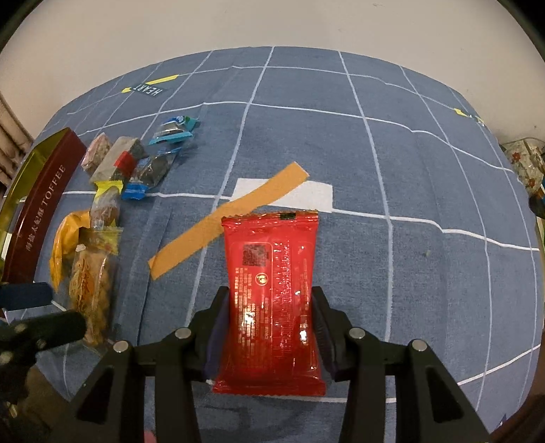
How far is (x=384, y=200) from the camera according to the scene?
15.1 cm

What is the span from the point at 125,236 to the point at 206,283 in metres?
0.09

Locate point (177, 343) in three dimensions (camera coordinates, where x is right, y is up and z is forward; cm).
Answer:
(-3.5, -4.5, 6.6)

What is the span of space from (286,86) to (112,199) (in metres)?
0.23

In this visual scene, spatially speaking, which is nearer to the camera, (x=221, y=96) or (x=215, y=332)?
(x=215, y=332)

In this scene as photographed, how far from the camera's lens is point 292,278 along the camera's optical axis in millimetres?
114

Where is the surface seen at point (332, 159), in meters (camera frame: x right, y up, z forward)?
(0.050, 0.052, 0.171)

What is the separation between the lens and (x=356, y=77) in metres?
0.25

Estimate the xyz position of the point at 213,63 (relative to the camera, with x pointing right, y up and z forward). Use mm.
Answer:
(-102, 284, 298)

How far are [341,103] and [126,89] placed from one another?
410 millimetres

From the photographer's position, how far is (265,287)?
0.11 m

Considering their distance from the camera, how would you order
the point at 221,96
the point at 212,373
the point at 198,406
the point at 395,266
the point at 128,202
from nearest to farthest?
the point at 212,373
the point at 198,406
the point at 395,266
the point at 128,202
the point at 221,96

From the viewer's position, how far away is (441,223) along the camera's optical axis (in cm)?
13.9

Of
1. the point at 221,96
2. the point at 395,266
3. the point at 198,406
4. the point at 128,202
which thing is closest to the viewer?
the point at 198,406

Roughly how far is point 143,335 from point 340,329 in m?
0.12

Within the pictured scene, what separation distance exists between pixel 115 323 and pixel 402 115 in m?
0.35

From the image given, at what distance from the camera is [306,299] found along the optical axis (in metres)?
0.11

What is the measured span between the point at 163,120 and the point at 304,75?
0.643 ft

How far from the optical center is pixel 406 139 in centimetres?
18.5

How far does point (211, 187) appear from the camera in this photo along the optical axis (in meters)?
0.16

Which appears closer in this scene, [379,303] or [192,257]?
[379,303]

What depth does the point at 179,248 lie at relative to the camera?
14.1 cm

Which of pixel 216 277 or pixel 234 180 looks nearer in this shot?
pixel 216 277
